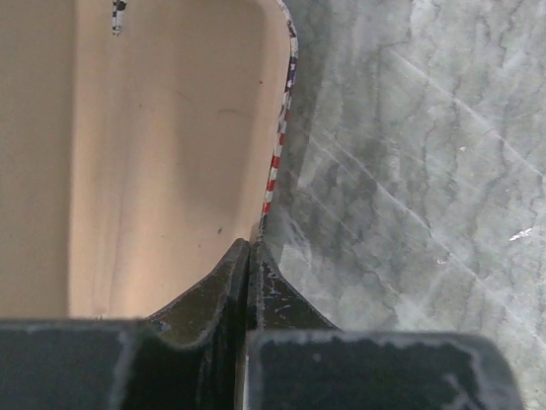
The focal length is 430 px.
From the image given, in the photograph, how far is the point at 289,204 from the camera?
15.4 cm

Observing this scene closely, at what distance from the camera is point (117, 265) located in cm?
17.6

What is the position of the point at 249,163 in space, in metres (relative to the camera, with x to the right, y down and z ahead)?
(-0.008, -0.015, 0.152)

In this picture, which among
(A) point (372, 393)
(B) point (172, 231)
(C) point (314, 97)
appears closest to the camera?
(A) point (372, 393)

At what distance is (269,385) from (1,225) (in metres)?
0.12

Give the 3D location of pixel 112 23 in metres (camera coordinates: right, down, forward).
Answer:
(-0.055, -0.062, 0.143)

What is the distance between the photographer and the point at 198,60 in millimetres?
146

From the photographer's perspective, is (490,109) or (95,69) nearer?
(490,109)

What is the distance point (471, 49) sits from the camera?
11.9 centimetres

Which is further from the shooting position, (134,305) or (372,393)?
(134,305)

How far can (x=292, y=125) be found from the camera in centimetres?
14.5

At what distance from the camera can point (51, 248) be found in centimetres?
14.5

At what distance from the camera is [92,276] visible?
167 mm

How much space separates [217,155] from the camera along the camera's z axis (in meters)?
0.15

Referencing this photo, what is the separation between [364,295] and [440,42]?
0.09m

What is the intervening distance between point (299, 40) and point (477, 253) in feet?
0.29

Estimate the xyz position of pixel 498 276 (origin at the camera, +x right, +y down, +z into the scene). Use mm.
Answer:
(71, 22, 134)

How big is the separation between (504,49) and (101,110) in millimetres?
130

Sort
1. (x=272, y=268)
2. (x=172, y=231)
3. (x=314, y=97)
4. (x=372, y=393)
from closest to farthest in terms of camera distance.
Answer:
(x=372, y=393), (x=272, y=268), (x=314, y=97), (x=172, y=231)

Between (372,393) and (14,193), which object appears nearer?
(372,393)

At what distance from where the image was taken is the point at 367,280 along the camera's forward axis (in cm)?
15.1

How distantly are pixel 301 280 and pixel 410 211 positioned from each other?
48mm

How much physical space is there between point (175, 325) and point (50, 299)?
9.6 centimetres
